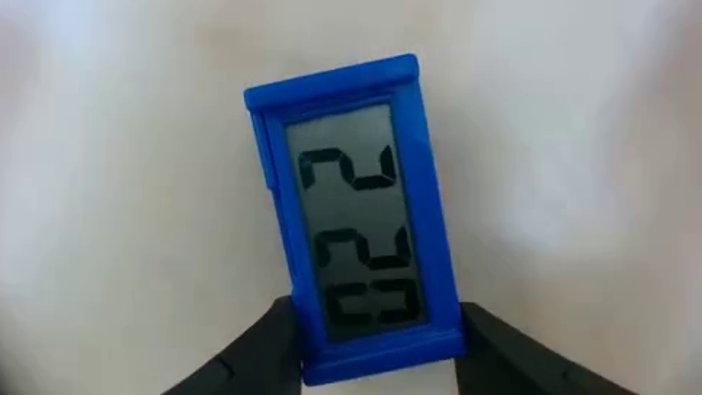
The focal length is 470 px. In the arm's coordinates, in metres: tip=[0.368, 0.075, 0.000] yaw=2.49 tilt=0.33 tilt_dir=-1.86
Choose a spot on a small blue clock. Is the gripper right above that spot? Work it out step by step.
Small blue clock: pixel (356, 217)
Where the gripper would land: (379, 320)
Gap right in the picture ≈ -0.004 m
Gap up in the picture ≈ 0.025 m
Picture right, in the arm's axes = (cos(yaw), sin(yaw)) = (cos(2.49), sin(2.49)) = (-0.795, 0.606)
Picture up, in the arm's axes = (-sin(yaw), cos(yaw)) = (-0.606, -0.795)
Move = gap right * picture right + gap up * picture up = -0.004 * (-0.795, 0.606) + 0.025 * (-0.606, -0.795) = (-0.012, -0.022) m
New position = tip + move = (0.368, 0.075) + (-0.012, -0.022) = (0.356, 0.053) m
Distance to move = sqrt((-0.012)^2 + (-0.022)^2) = 0.025 m
Lined up (within 0.02 m)? 0.025 >= 0.02, so no
